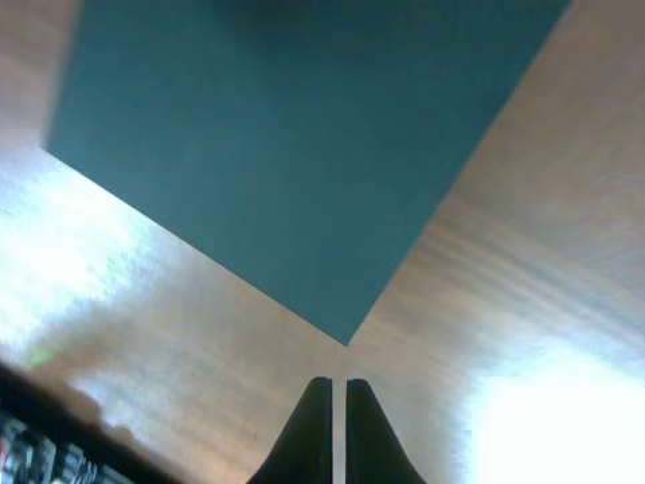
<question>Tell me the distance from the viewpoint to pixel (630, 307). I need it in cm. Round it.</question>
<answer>25 cm</answer>
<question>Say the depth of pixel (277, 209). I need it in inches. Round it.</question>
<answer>8 in</answer>
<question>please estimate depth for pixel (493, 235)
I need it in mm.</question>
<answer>266 mm</answer>
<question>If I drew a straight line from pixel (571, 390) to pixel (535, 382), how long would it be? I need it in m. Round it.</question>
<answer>0.02 m</answer>
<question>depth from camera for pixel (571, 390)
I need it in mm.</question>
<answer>277 mm</answer>
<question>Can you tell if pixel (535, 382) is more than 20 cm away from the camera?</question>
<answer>yes</answer>
